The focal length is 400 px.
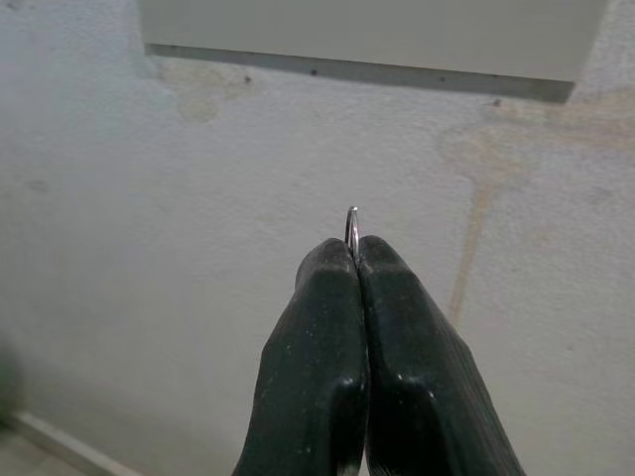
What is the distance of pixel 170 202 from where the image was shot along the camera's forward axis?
38.2 cm

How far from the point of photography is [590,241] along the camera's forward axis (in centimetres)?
24.8

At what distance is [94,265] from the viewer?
482mm

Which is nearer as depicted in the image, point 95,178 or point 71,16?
point 71,16

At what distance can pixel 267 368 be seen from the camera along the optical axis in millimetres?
62

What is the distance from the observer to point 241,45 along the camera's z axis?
0.283 metres

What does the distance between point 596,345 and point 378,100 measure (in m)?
0.222

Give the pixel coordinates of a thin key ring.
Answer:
(350, 226)

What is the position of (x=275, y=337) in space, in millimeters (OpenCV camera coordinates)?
(-7, 17, 67)

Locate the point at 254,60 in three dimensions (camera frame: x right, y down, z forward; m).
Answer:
(-0.044, -0.122, 0.286)

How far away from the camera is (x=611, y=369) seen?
0.908 feet

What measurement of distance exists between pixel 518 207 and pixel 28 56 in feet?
1.450

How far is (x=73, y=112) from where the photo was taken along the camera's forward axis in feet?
1.262

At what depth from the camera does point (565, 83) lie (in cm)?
22.1

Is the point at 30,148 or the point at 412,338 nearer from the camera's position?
the point at 412,338

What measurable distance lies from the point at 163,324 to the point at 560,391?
401 millimetres

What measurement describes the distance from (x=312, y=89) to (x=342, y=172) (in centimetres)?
6.1

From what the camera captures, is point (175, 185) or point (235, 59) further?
point (175, 185)
